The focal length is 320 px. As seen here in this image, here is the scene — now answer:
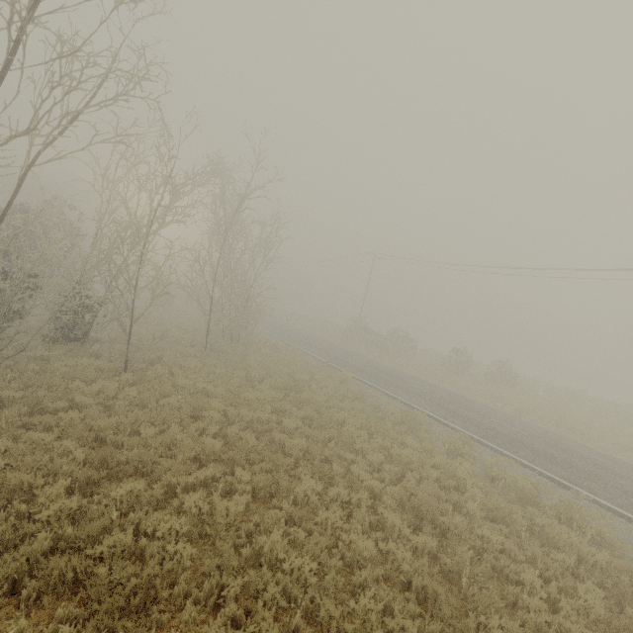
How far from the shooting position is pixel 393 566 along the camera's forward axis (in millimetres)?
5988

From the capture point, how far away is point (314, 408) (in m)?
13.2

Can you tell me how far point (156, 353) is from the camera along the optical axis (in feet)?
52.0

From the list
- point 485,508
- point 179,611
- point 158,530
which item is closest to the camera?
point 179,611

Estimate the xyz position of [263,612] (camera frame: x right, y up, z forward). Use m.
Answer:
(-0.72, -4.01, 4.29)

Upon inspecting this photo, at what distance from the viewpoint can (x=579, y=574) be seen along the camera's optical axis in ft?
22.9

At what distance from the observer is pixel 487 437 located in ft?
46.3

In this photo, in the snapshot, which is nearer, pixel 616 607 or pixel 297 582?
pixel 297 582

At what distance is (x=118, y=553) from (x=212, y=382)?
9.21 meters

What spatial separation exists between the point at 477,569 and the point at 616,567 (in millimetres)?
3896

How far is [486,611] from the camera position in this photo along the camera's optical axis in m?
5.17

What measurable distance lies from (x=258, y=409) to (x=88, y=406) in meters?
5.29

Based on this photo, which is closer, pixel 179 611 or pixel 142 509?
pixel 179 611

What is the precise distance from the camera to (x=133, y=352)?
1564 cm

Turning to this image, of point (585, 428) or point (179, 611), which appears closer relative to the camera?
point (179, 611)

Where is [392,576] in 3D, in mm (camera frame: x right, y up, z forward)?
(1415, -4855, 5918)

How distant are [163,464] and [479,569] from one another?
690 cm

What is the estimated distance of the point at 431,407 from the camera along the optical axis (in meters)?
17.0

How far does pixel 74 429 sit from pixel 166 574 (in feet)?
17.1

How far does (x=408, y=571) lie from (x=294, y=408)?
273 inches

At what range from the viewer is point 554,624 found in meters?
5.42

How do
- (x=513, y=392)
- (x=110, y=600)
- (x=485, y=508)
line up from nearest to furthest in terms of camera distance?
1. (x=110, y=600)
2. (x=485, y=508)
3. (x=513, y=392)
